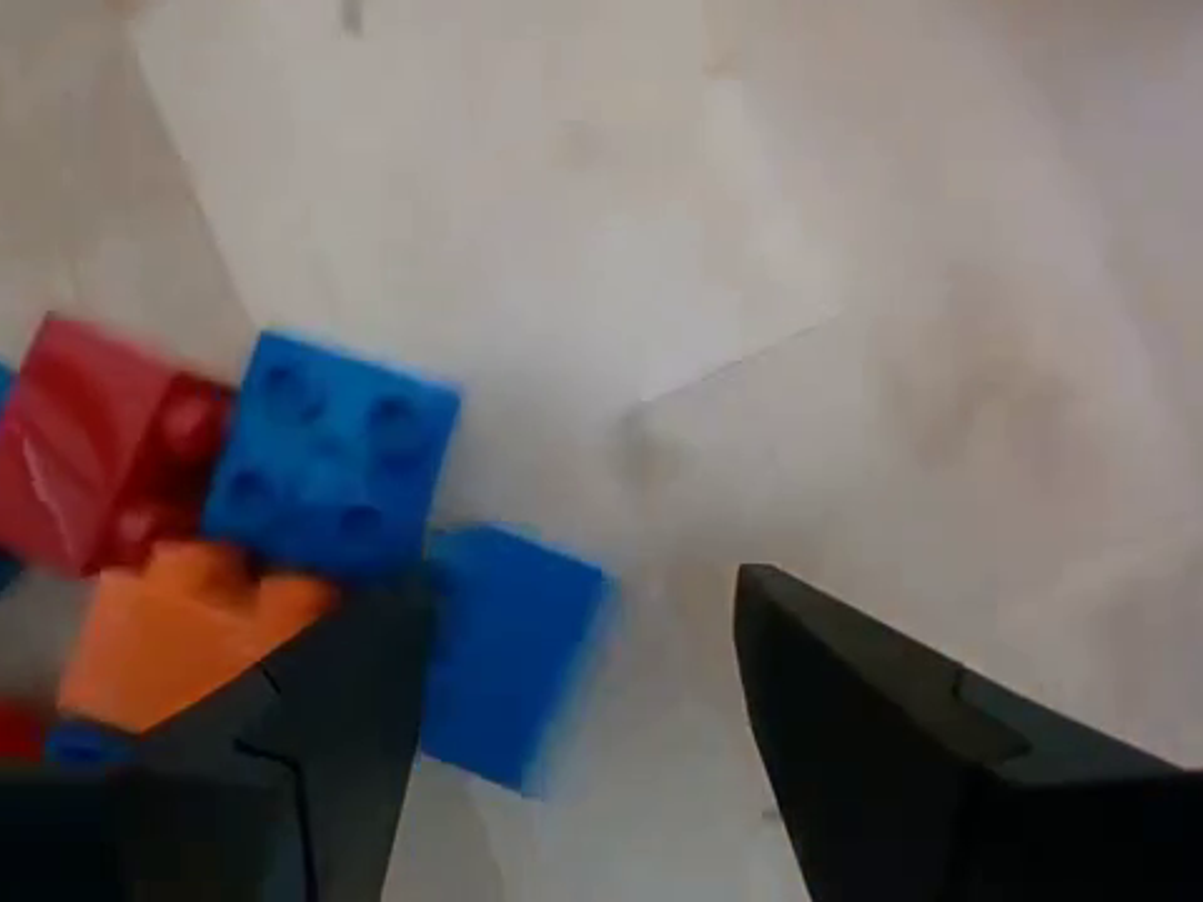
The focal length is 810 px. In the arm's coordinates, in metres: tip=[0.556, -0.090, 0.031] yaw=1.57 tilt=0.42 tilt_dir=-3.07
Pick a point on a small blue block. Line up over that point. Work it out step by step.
Small blue block: pixel (507, 657)
Spot straight below the gripper: (582, 588)
Gap right in the picture ≈ -0.010 m
Gap up in the picture ≈ -0.009 m
Picture right, in the arm's axes = (cos(yaw), sin(yaw)) = (cos(1.57), sin(1.57)) = (0.001, 1.000)
Picture up, in the arm's axes = (-sin(yaw), cos(yaw)) = (-1.000, 0.001)
Move = gap right × picture right + gap up × picture up = -0.010 × (0.001, 1.000) + (-0.009) × (-1.000, 0.001) = (0.009, -0.010) m
Goal = tip + move = (0.556, -0.090) + (0.009, -0.010) = (0.565, -0.100) m
Distance to move = √(0.009² + (-0.010)²) = 0.013 m
Lined up before moving (within 0.02 m)? 0.013 < 0.02, so yes
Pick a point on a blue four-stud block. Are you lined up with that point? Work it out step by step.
Blue four-stud block: pixel (334, 452)
Spot straight below the gripper: (582, 588)
Gap right in the picture ≈ -0.036 m
Gap up in the picture ≈ 0.019 m
Picture right, in the arm's axes = (cos(yaw), sin(yaw)) = (cos(1.57), sin(1.57)) = (0.001, 1.000)
Picture up, in the arm's axes = (-sin(yaw), cos(yaw)) = (-1.000, 0.001)
Move = gap right × picture right + gap up × picture up = -0.036 × (0.001, 1.000) + 0.019 × (-1.000, 0.001) = (-0.019, -0.036) m
Goal = tip + move = (0.556, -0.090) + (-0.019, -0.036) = (0.537, -0.126) m
Distance to move = √((-0.019)² + (-0.036)²) = 0.041 m
Lined up (within 0.02 m)? 0.041 ≥ 0.02, so no
